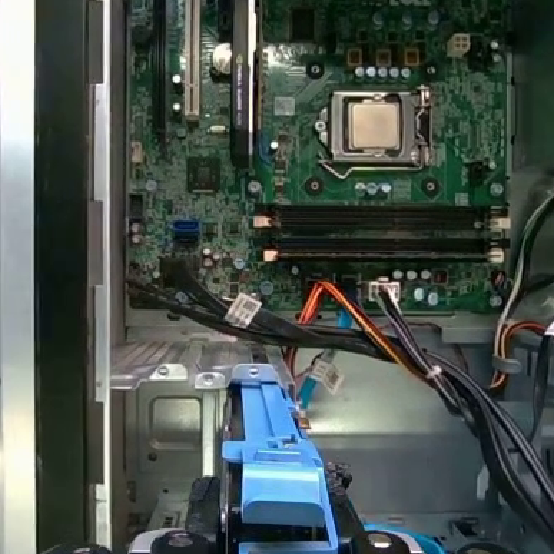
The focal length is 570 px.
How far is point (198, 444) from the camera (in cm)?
38.1
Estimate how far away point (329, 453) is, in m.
0.384
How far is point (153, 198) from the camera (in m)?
0.363
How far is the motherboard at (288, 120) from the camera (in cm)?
36.8
